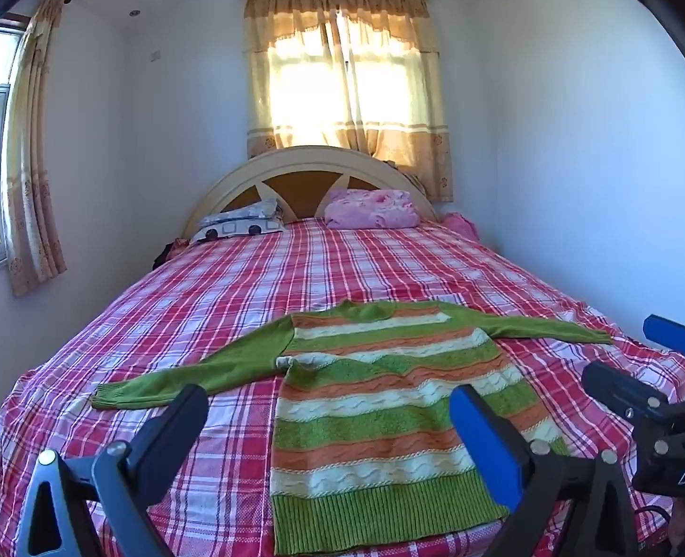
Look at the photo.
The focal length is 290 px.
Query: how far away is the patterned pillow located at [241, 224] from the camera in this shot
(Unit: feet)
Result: From where the picture was taken, the patterned pillow located at [241, 224] is about 5.4 ft away.
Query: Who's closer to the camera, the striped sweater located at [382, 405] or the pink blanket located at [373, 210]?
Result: Between the pink blanket located at [373, 210] and the striped sweater located at [382, 405], the nearer to the camera turns out to be the striped sweater.
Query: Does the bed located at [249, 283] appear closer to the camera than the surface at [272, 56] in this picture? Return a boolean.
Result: true
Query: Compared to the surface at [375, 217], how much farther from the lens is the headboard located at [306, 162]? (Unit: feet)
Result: Along the optical axis, the headboard located at [306, 162] is offset behind the surface at [375, 217] by 0.8 ft.
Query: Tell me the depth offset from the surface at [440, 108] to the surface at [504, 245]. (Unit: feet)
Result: Seen from the camera, the surface at [504, 245] lies further off than the surface at [440, 108] by about 1.2 ft.
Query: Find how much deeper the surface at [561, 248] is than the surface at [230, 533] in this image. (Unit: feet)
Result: The surface at [561, 248] sits deeper in the scene than the surface at [230, 533], by 4.2 ft.
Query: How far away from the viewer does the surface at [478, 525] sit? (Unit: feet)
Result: The image puts the surface at [478, 525] at a depth of 0.6 ft.
